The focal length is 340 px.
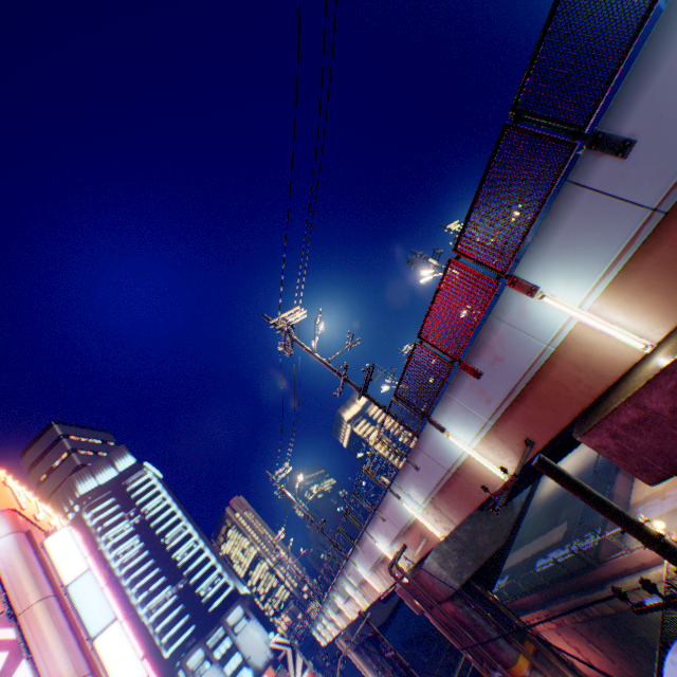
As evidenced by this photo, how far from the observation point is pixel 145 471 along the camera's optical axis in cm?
7406

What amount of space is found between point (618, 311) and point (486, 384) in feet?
10.3

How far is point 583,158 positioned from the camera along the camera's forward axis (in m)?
5.18

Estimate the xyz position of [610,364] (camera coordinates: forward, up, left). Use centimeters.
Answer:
(626, -48, -504)

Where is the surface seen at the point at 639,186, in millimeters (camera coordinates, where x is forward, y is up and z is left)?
(4918, 2205, -4372)

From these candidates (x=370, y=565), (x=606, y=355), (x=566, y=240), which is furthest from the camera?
(x=370, y=565)

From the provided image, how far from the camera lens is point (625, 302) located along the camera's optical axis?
5680 millimetres

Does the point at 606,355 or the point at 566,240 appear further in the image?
the point at 606,355

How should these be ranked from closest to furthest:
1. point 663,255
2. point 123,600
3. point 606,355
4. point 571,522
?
point 663,255
point 606,355
point 571,522
point 123,600

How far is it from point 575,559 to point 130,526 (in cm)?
7449

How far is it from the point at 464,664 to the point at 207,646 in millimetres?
45708

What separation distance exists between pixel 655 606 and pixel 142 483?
3404 inches

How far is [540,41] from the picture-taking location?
15.9 feet

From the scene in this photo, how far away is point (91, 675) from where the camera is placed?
53.9 feet

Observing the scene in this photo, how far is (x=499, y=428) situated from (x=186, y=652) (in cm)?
7285

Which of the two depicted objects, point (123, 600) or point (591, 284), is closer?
point (591, 284)

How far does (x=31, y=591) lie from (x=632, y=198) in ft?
94.2

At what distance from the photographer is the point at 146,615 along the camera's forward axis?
57.3 metres

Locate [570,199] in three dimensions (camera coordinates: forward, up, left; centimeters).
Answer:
(552, 227, -378)

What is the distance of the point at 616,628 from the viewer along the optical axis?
66.1 ft

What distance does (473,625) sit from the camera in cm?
1279

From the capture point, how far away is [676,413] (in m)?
5.20

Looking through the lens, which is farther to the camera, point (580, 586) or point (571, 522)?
point (571, 522)
